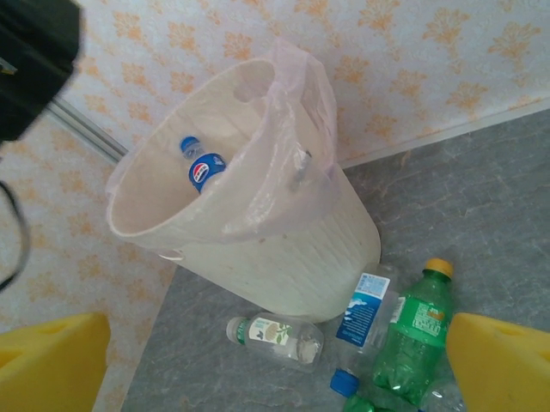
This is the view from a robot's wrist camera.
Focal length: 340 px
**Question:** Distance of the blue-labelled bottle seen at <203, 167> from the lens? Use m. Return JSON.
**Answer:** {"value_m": 0.474}

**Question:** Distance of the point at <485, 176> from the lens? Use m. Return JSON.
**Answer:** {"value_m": 0.472}

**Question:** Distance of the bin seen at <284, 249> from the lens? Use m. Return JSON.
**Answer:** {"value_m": 0.356}

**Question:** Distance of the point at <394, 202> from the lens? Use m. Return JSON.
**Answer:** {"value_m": 0.540}

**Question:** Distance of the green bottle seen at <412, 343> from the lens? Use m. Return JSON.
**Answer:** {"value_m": 0.352}

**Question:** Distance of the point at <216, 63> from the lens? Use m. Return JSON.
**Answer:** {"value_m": 0.581}

